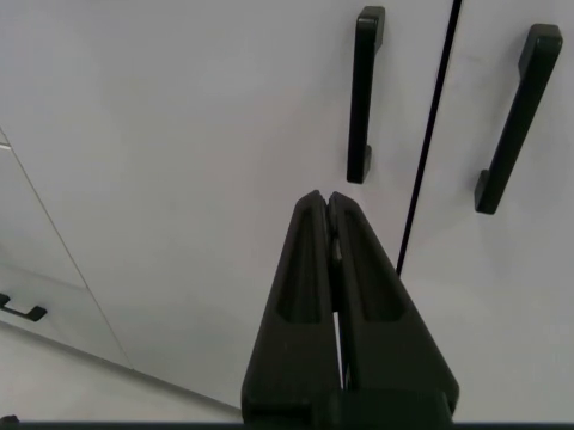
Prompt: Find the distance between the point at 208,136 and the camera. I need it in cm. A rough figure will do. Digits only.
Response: 26

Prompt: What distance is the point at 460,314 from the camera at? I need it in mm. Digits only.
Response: 299

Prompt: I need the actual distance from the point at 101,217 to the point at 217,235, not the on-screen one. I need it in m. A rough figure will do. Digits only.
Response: 0.13

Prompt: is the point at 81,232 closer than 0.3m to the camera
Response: no

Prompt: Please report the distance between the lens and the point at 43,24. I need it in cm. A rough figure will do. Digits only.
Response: 24

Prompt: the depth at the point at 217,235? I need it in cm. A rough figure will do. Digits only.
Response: 34

